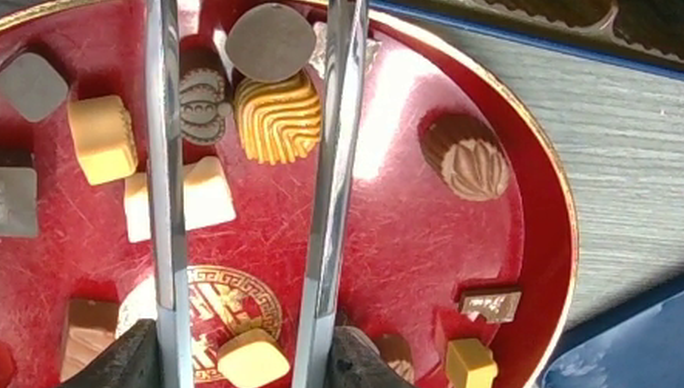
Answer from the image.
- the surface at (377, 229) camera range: 268 mm
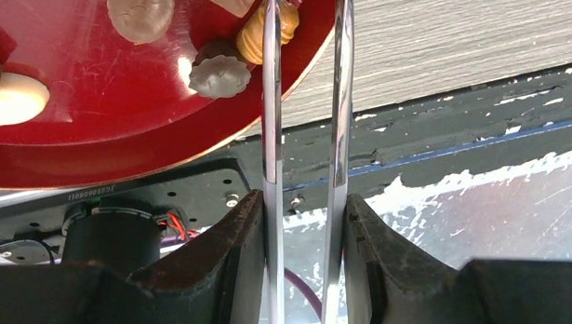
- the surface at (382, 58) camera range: 224 mm
